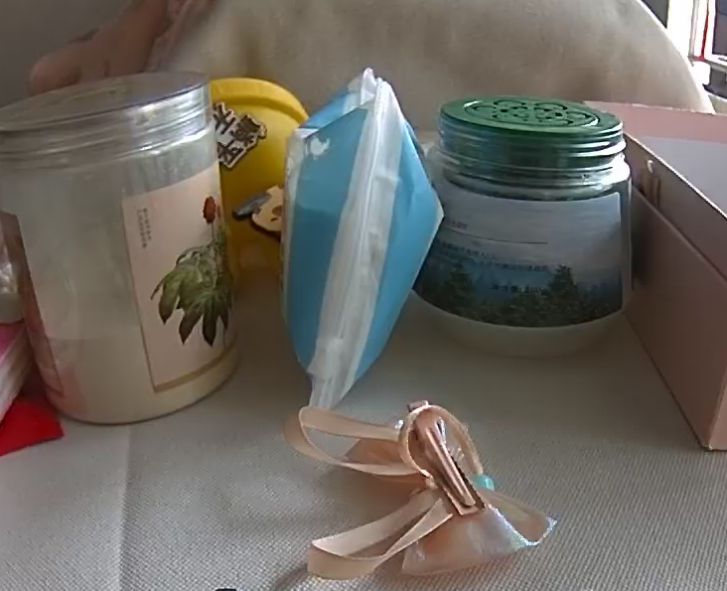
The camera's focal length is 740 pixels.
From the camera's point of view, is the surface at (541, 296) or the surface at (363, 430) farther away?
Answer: the surface at (541, 296)
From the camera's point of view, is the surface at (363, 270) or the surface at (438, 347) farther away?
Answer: the surface at (438, 347)
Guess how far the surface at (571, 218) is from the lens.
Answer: approx. 0.234 meters
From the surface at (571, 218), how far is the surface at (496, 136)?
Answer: approx. 0.036 meters
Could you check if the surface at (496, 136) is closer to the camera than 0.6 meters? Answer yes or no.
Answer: yes
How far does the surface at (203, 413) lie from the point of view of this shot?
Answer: approx. 0.235 meters
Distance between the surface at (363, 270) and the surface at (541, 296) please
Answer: approx. 0.061 meters
